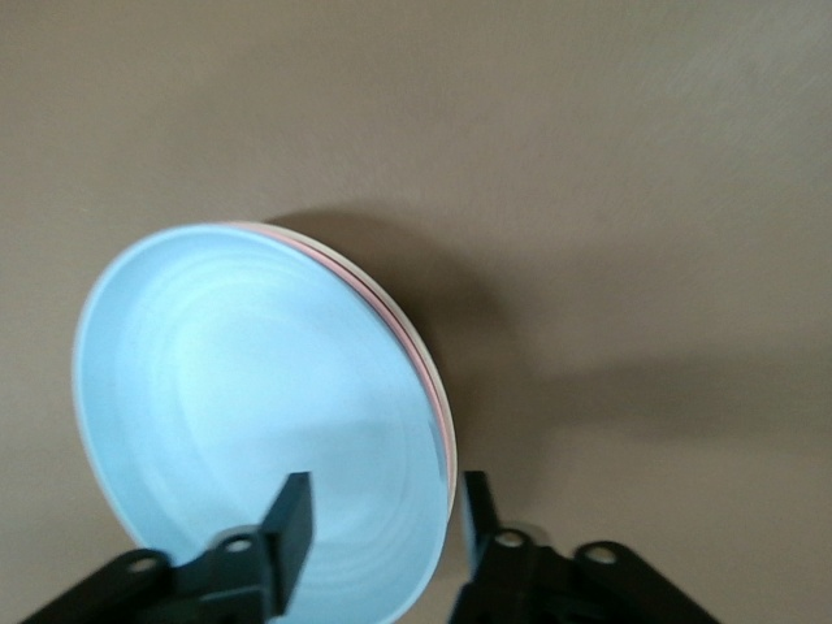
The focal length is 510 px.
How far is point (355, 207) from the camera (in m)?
0.218
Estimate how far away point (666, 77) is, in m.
0.168
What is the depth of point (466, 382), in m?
0.216
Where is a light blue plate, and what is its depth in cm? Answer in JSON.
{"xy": [232, 369], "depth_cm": 23.0}
